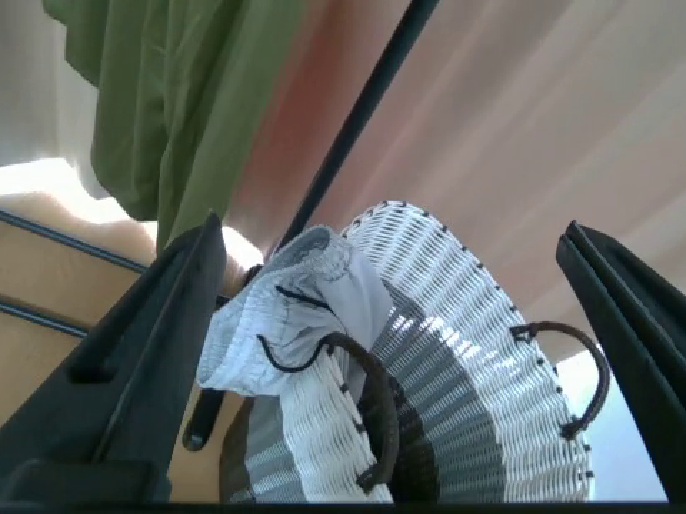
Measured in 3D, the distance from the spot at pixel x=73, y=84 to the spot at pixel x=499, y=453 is 85.8 cm.
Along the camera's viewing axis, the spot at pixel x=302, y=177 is 86.0 cm out.
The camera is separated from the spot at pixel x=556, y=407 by 56.5 cm.
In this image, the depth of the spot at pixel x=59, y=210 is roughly 87.1 cm.
